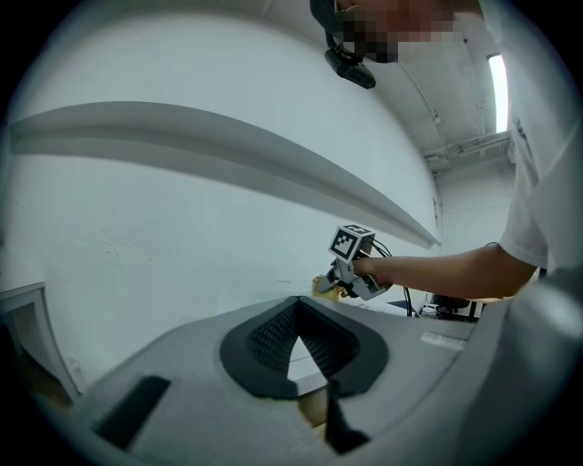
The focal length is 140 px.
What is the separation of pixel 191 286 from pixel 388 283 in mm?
571

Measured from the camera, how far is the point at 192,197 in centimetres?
42.7

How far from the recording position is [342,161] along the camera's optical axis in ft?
1.815

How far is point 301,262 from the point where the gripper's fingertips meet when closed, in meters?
0.505

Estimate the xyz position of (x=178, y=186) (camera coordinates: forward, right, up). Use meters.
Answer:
(0.404, -0.409, 0.168)

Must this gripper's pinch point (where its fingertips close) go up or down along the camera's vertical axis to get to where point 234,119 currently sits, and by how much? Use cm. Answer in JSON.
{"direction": "up", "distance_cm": 41.6}

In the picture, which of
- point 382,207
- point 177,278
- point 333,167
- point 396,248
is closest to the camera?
point 177,278

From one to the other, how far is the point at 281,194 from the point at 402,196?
3.036 feet

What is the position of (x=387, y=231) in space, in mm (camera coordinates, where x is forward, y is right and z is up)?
(1020, 804, 5)

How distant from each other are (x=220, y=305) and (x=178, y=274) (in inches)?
7.34

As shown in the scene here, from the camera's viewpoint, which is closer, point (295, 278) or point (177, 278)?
point (177, 278)

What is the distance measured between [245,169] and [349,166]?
0.462 m

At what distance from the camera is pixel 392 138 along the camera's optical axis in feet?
2.930

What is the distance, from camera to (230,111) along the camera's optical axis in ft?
1.104

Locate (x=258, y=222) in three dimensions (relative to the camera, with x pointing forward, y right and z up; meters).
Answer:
(0.533, -0.132, 0.039)

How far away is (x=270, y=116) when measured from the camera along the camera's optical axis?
40.0 centimetres

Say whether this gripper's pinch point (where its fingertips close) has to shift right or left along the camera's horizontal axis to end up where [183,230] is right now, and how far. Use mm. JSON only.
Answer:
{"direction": "left", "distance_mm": 382}

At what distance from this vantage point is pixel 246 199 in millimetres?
519

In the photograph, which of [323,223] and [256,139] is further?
[323,223]

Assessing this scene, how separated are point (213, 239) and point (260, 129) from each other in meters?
0.415

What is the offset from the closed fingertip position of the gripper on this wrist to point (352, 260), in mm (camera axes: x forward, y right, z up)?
(155, 115, -5)

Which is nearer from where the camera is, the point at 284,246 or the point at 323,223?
the point at 284,246

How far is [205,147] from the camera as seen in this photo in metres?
0.451

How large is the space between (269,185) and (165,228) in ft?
1.419

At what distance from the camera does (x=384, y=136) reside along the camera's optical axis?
0.816 meters

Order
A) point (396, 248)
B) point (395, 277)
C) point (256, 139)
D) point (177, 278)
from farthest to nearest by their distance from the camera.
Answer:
point (396, 248)
point (256, 139)
point (177, 278)
point (395, 277)

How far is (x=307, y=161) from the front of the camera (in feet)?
1.797
